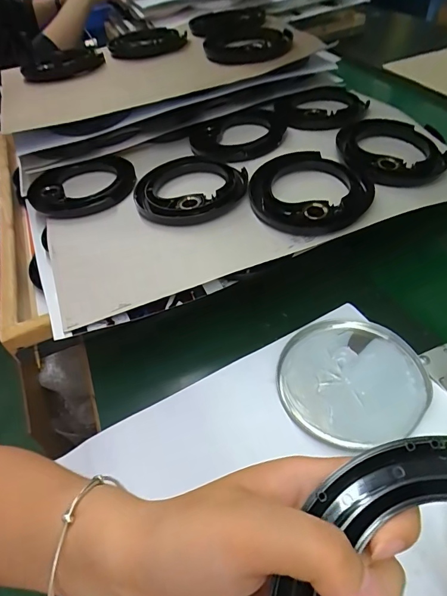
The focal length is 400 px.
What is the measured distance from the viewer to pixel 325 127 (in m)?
0.51

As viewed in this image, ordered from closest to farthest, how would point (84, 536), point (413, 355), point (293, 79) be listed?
point (84, 536) < point (413, 355) < point (293, 79)

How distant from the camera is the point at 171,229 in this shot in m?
0.43

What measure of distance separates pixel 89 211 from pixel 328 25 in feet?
2.66

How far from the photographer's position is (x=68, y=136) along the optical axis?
0.51m

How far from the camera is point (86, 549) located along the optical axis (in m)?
0.18

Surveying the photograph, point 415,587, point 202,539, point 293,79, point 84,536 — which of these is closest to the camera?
point 202,539

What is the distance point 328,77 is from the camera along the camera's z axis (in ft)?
1.93

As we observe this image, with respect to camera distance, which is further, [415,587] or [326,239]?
[326,239]

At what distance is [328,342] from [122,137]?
397 millimetres

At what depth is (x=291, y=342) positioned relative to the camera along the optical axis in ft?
1.31

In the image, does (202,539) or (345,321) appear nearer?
(202,539)

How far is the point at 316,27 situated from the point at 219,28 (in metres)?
0.40

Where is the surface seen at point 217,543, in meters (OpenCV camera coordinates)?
(-0.002, 0.086, 0.138)

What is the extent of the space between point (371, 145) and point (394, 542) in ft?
1.49

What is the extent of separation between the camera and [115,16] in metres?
0.97

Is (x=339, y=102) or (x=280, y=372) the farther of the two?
(x=339, y=102)

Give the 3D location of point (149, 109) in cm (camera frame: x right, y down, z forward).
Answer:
(-9.7, -24.7, 51.9)

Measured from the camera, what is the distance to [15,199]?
0.62m

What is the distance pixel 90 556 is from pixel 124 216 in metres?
0.36

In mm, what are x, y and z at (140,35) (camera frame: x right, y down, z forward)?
(-132, -420, 633)

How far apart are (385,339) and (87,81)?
0.57 meters

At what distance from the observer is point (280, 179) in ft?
1.52
